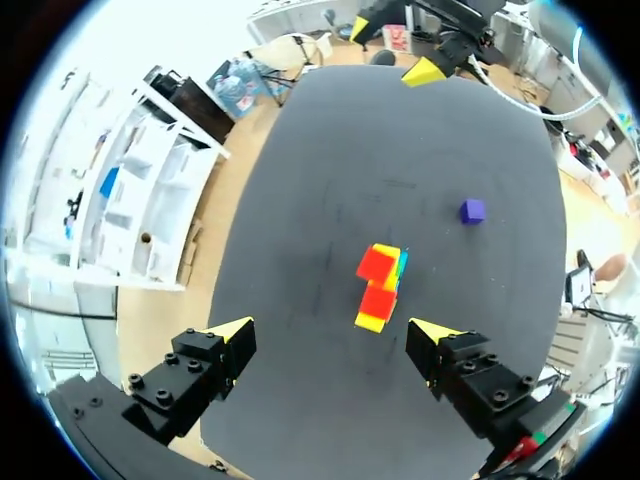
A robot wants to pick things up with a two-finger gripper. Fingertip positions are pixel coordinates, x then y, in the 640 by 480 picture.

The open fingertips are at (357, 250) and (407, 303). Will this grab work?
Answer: Yes

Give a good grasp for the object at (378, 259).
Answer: [[356, 290], [404, 293]]

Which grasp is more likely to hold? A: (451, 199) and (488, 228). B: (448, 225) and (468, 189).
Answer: A

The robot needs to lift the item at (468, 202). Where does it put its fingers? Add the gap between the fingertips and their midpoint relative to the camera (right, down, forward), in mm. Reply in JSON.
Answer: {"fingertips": [[450, 219], [488, 212]], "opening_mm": 77, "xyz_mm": [223, -46, 278]}

